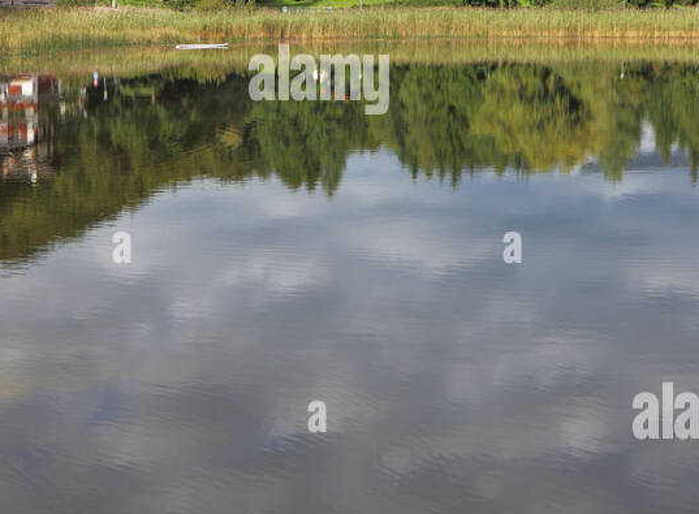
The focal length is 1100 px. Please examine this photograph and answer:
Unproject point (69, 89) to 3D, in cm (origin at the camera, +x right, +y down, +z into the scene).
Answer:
(-930, -558, 3586)

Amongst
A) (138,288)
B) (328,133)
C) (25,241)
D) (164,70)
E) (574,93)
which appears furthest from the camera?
(164,70)

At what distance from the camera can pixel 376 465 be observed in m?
7.23

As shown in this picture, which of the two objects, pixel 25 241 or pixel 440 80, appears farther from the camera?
pixel 440 80

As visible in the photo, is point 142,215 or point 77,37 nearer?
point 142,215

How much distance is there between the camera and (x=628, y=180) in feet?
61.1

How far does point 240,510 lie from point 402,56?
158 ft

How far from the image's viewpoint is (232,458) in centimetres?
729

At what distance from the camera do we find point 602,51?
56.9 meters

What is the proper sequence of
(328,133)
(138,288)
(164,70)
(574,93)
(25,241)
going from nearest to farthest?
(138,288) → (25,241) → (328,133) → (574,93) → (164,70)

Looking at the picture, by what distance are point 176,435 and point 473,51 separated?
51.3m

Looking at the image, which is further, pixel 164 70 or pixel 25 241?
pixel 164 70

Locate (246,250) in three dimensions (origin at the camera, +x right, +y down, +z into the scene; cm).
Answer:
(-126, -10, 1345)

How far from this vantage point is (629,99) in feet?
105

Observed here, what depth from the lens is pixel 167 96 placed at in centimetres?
3358

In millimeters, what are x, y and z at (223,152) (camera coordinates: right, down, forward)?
(-2541, -2105, 21884)

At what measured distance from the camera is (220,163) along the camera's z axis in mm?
20539

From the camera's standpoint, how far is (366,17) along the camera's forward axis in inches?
2574

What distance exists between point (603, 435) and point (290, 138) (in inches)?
662

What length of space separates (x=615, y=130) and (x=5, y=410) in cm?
1939

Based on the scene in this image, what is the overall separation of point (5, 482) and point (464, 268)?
22.0ft

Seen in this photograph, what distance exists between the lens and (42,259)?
42.1 feet

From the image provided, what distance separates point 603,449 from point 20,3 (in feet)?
236
